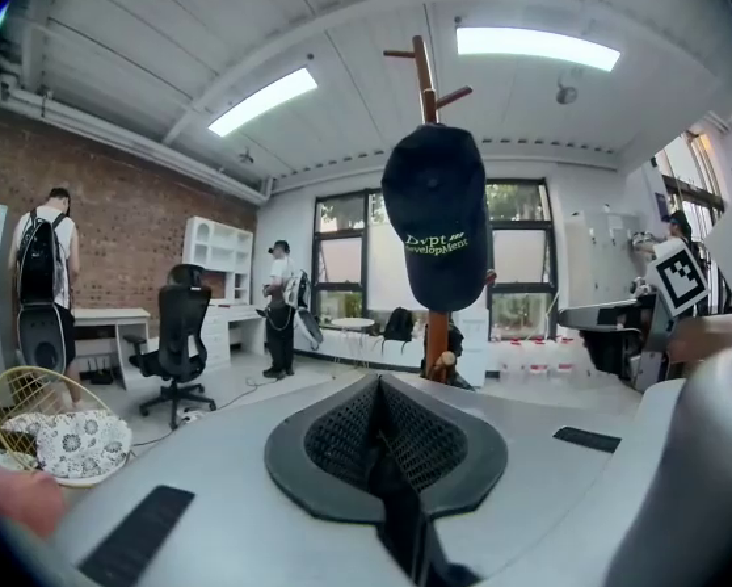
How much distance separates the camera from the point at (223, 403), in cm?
about 143.5 centimeters
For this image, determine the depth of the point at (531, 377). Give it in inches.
about 68.6 inches
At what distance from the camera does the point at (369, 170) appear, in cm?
about 236.6 centimeters
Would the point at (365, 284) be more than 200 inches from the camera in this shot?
no
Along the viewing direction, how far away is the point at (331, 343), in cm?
about 268.0 centimeters
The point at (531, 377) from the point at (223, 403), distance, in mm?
about 3089 millimeters
